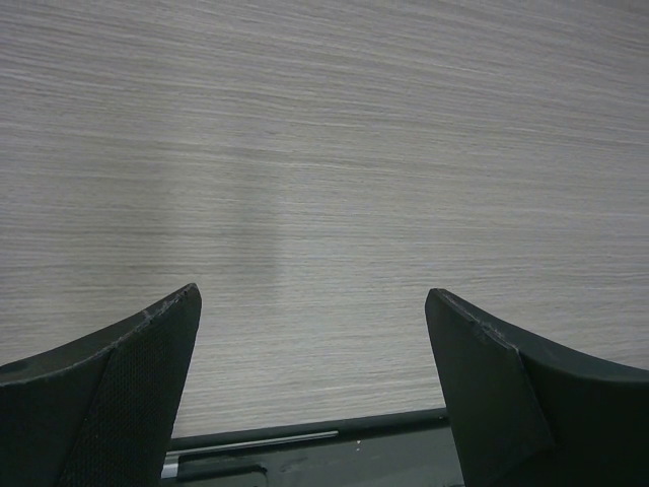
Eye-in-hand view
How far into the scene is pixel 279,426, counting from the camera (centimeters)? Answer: Looks like 33.6 centimeters.
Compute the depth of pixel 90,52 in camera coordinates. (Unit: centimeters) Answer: About 28.6 centimeters from the camera.
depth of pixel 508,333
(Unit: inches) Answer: Depth: 3.8 inches.
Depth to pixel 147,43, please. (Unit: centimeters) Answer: Depth: 29.8 centimeters.
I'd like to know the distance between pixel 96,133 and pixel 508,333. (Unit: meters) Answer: It comes to 0.304 meters.
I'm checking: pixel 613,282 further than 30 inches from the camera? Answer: No.
